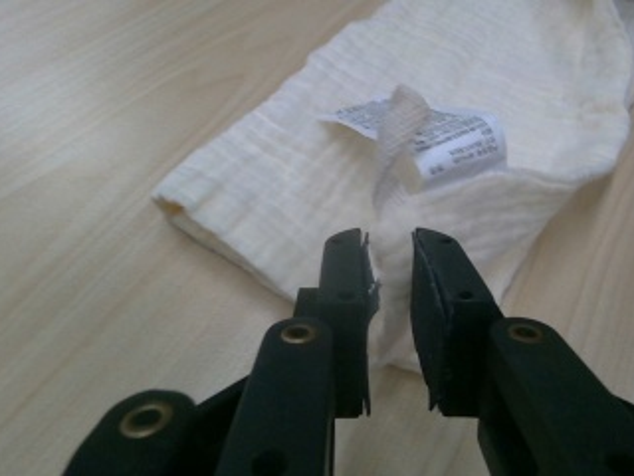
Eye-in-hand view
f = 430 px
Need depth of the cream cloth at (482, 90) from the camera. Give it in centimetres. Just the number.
20.5

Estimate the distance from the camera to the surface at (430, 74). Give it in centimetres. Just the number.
21.1

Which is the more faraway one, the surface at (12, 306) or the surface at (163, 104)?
surface at (163, 104)

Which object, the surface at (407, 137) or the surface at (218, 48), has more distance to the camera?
surface at (218, 48)

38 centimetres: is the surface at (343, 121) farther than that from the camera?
No.

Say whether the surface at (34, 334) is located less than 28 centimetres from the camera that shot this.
Yes.

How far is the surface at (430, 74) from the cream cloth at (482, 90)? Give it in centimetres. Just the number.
2.7

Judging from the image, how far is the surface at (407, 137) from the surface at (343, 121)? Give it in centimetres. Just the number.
5.5

